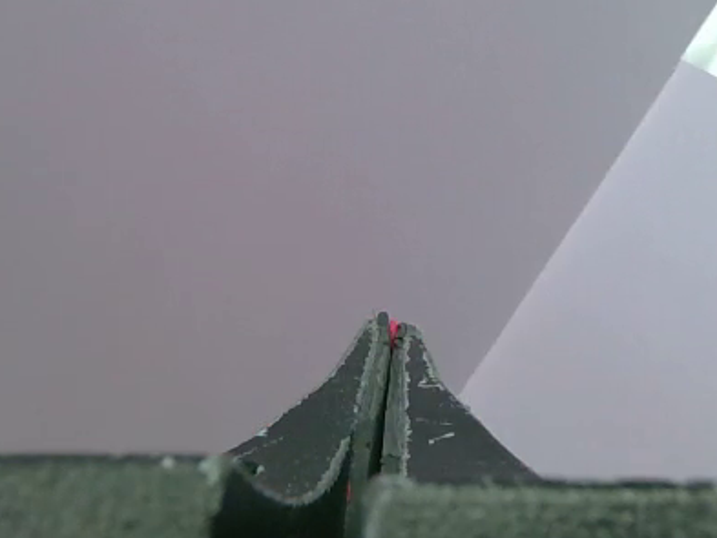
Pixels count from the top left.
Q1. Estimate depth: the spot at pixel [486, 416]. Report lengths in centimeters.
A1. 108.6 cm.

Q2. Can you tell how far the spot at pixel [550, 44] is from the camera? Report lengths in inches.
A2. 30.7 in.

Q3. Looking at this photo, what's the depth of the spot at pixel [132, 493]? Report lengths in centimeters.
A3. 3.4 cm.

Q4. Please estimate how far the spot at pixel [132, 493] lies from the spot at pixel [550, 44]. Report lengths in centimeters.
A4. 82.2 cm.

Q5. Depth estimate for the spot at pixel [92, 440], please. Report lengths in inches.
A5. 30.9 in.

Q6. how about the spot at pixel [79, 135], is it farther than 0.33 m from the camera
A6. Yep.

